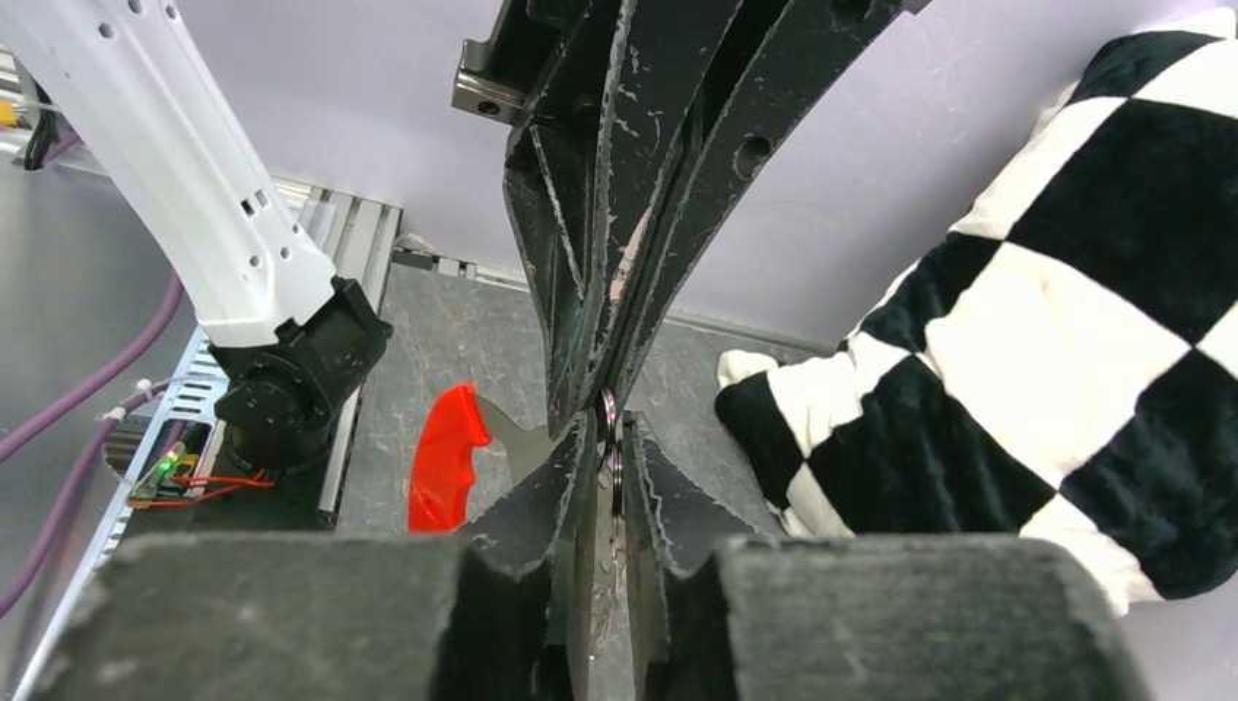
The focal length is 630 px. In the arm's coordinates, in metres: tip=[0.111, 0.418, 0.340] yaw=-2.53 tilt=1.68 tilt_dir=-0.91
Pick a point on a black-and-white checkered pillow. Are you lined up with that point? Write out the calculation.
Black-and-white checkered pillow: at (1016, 408)
Where the gripper would land if it went straight down: (607, 425)
Error right in the picture ~ 0.376 m
Error up in the picture ~ 0.218 m
Picture right, in the arm's axes = (cos(yaw), sin(yaw)) = (cos(-2.53), sin(-2.53)) = (-0.819, -0.574)
Picture up, in the arm's axes = (-sin(yaw), cos(yaw)) = (0.574, -0.819)
Move = error right * picture right + error up * picture up = 0.376 * (-0.819, -0.574) + 0.218 * (0.574, -0.819) = (-0.183, -0.394) m
Target = tip + move = (0.111, 0.418) + (-0.183, -0.394) = (-0.072, 0.024) m
Length of the move = sqrt((-0.183)**2 + (-0.394)**2) = 0.434 m
Lined up (within 0.02 m)? 0.434 >= 0.02, so no
